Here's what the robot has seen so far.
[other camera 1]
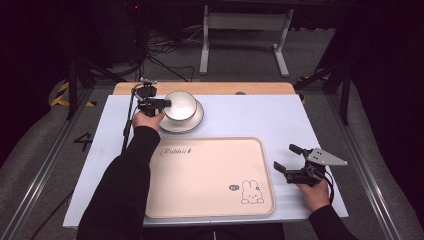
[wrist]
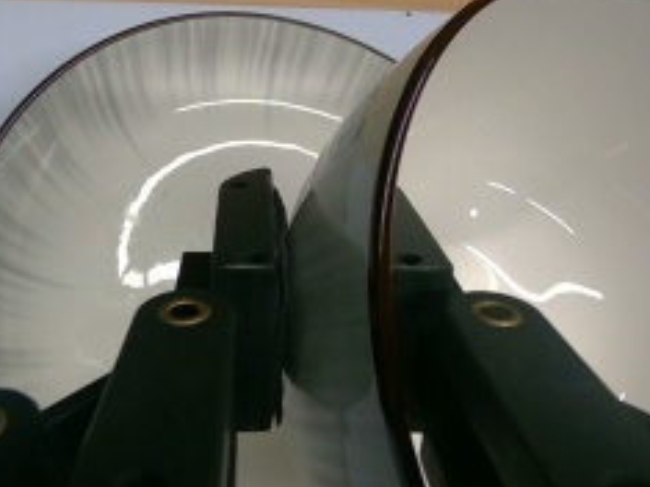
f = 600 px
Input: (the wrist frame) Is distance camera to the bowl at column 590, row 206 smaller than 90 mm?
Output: No.
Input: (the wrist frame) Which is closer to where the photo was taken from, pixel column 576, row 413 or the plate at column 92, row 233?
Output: pixel column 576, row 413
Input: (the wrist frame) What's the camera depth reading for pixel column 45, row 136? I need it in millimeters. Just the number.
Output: 145
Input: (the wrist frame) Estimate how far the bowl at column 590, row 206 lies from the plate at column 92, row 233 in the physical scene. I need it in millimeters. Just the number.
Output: 130
